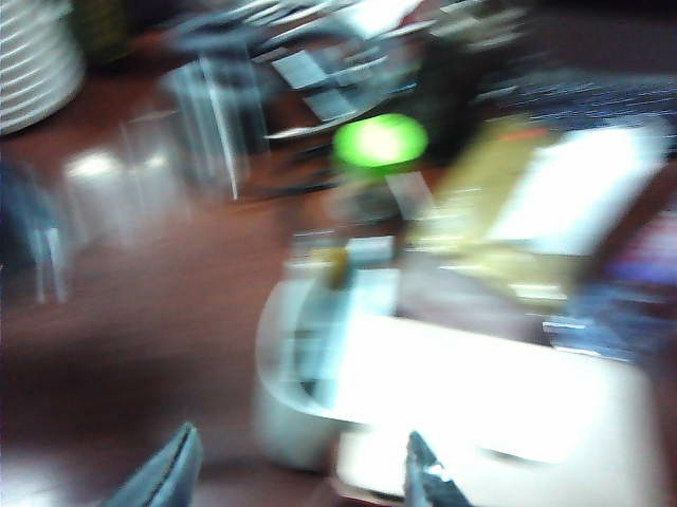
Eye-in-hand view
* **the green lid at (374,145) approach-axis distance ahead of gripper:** 12 in
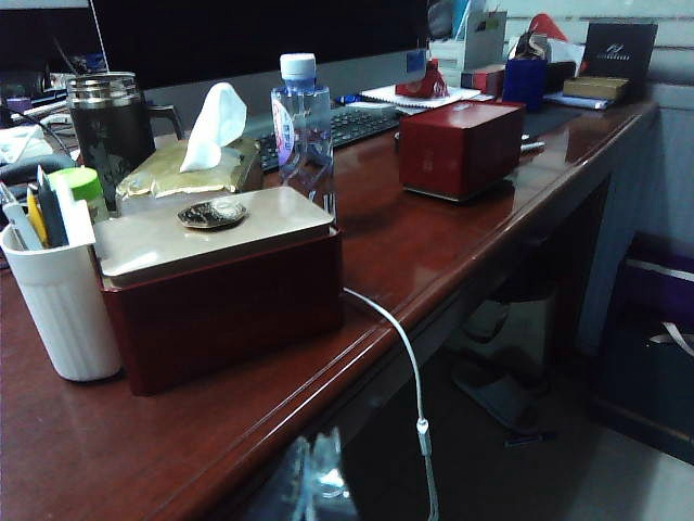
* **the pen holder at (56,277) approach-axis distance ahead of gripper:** 7 in
